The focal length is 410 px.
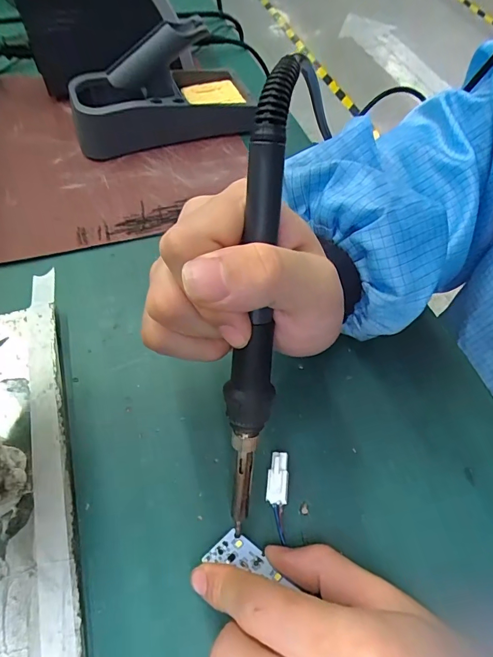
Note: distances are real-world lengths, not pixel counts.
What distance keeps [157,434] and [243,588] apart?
100 mm

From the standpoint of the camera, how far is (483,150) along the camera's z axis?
29.1 centimetres

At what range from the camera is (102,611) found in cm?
19.0

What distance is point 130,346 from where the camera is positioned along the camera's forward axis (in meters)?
0.272

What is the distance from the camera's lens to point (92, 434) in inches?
9.48

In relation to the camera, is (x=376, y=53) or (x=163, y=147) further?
(x=376, y=53)

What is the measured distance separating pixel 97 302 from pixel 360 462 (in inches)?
8.08

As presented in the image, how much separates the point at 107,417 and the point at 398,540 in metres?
0.176

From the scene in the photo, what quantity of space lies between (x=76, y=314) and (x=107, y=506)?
133 mm

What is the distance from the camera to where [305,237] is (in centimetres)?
16.8

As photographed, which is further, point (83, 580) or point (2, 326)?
point (2, 326)

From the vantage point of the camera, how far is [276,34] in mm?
1918

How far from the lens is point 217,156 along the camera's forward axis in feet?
1.280

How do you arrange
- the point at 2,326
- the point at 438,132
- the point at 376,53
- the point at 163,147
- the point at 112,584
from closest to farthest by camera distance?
1. the point at 112,584
2. the point at 2,326
3. the point at 438,132
4. the point at 163,147
5. the point at 376,53

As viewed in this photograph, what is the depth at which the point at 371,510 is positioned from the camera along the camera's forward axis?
0.221m

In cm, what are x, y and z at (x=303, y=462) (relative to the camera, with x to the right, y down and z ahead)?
(3.2, 7.7, 23.2)

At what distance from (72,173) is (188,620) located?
356 mm

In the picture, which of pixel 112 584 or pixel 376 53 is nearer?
pixel 112 584

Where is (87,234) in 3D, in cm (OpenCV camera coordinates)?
(-12.7, -7.5, 32.4)

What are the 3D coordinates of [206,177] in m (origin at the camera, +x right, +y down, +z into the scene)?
(-0.037, -0.138, 0.369)

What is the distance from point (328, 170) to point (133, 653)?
251mm

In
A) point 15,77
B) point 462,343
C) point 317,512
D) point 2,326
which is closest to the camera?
point 317,512

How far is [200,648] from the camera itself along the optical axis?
18.6cm
